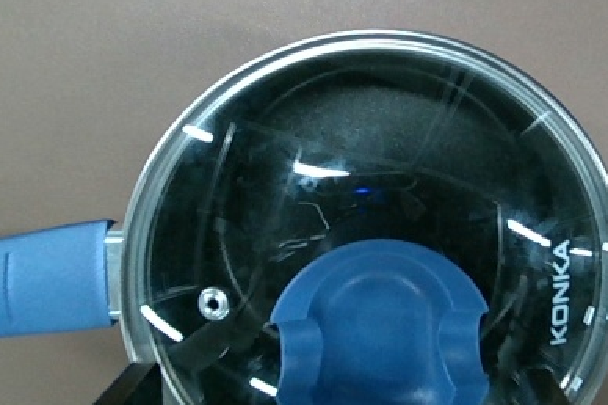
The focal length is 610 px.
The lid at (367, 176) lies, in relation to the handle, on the right side of it in the image.
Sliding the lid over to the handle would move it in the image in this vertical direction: down.
